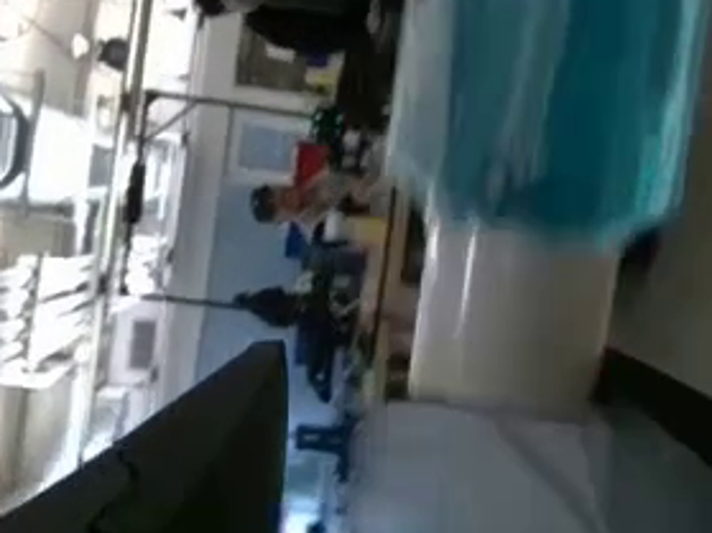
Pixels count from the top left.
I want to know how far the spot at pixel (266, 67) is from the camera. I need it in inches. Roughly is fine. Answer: Around 192 inches
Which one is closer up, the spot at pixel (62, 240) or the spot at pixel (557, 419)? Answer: The spot at pixel (557, 419)
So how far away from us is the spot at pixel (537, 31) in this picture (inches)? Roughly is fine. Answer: Around 4 inches
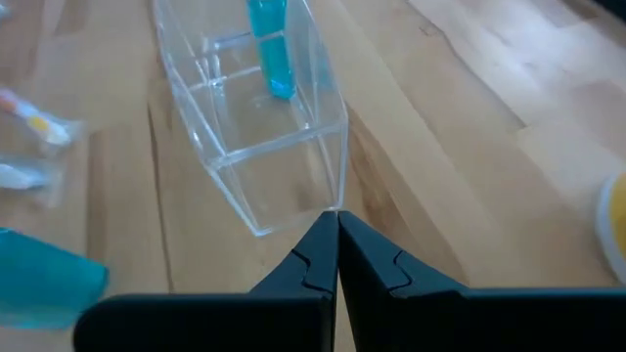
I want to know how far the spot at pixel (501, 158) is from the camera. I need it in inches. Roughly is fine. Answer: Around 7 inches
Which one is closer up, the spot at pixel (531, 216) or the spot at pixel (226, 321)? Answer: The spot at pixel (226, 321)
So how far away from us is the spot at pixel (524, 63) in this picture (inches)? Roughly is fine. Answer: Around 9 inches
